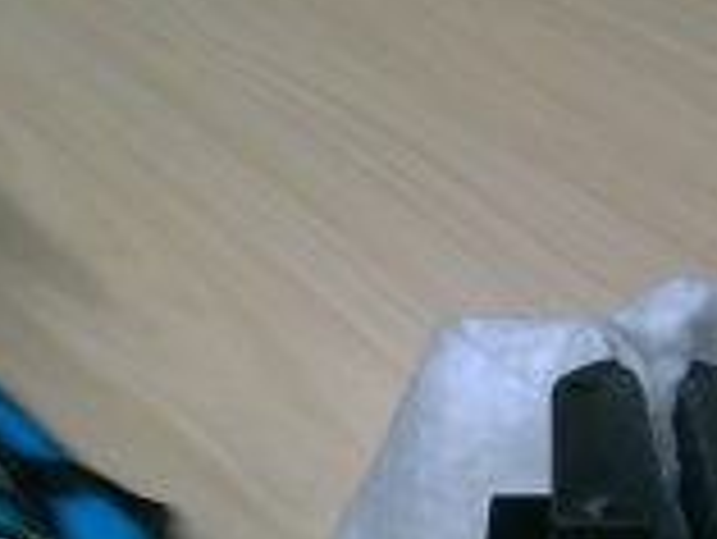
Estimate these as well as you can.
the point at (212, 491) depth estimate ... 28.3 cm
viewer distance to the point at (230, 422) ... 30.1 cm
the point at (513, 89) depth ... 42.4 cm
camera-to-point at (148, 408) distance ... 30.7 cm
